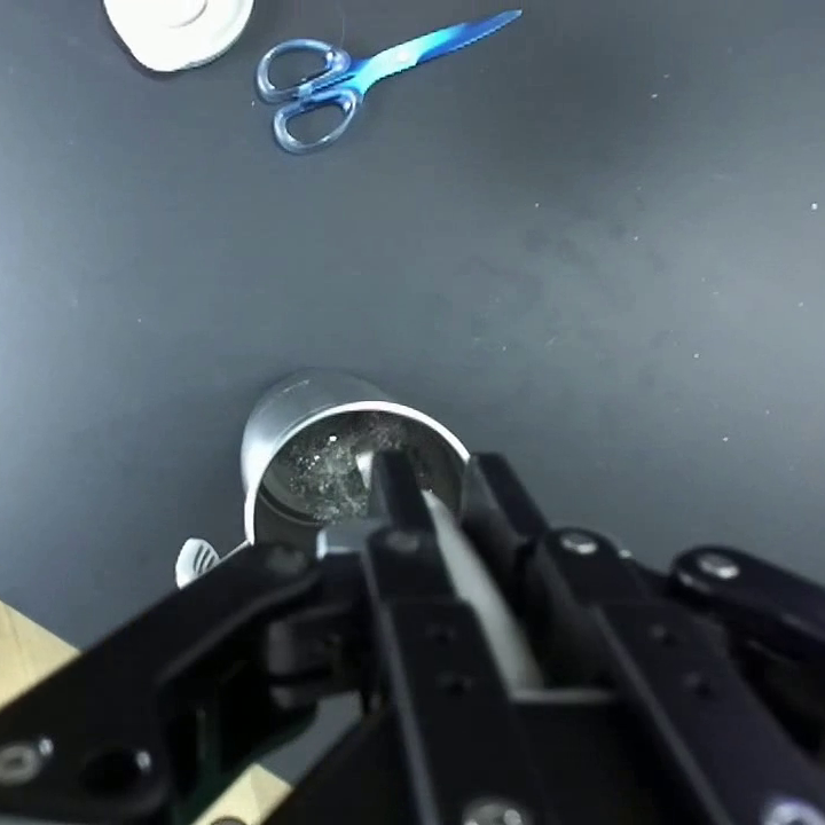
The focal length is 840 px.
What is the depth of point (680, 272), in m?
0.52
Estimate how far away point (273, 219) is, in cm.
51.0
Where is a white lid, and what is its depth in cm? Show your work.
Pixel: (157, 38)
Edges: (119, 36), (238, 36)
Size in pixels = 238 − 119 = 119 px
True size ≈ 6.9 cm
Distance = focal length × true size ÷ size in pixels = 840 × 6.9 ÷ 119 = 48.7 cm
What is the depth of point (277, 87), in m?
0.50
